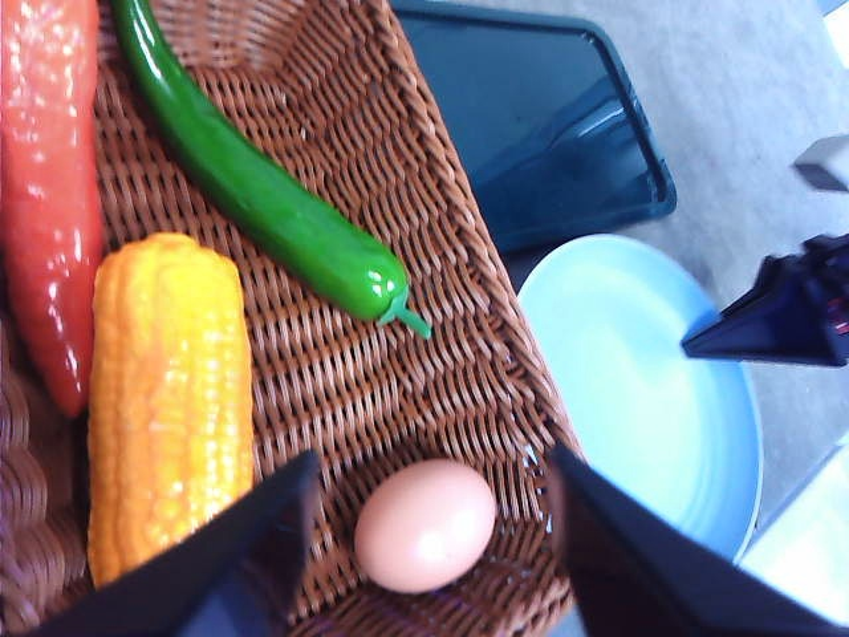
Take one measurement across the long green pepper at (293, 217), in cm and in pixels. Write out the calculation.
Real size: about 14.2 cm
Edges: (118, 38), (391, 318)
Apparent size = sqrt((391 - 118)^2 + (318 - 38)^2) = 391 px
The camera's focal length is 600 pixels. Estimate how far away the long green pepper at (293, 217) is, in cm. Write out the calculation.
Distance = focal length * real size / apparent size = 600 * 14.2 / 391 = 21.8 cm
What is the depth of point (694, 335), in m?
0.410
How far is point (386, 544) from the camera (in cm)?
21.0
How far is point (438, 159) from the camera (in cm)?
25.6
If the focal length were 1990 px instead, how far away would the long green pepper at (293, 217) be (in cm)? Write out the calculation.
Distance = focal length * real size / apparent size = 1990 * 14.2 / 391 = 72.3 cm
